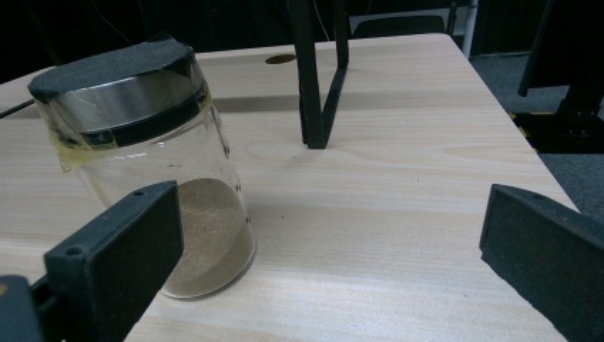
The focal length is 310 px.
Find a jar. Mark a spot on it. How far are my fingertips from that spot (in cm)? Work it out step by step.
Where the fingertips would meet: at (325, 188), depth ≈ 11.2 cm
Jar: at (128, 111), depth ≈ 9.5 cm
Ahead = object depth − fingertip depth = 9.5 − 11.2 = -1.7 cm
Right of the fingertips ≈ -6.2 cm
Down from the fingertips ≈ -2.5 cm
Distance = √(ahead² + right² + down²) = √((-1.7)² + (-6.2)² + (-2.5)²) = 6.9 cm
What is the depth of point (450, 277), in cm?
14.2
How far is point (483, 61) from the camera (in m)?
1.998
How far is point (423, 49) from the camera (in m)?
0.426
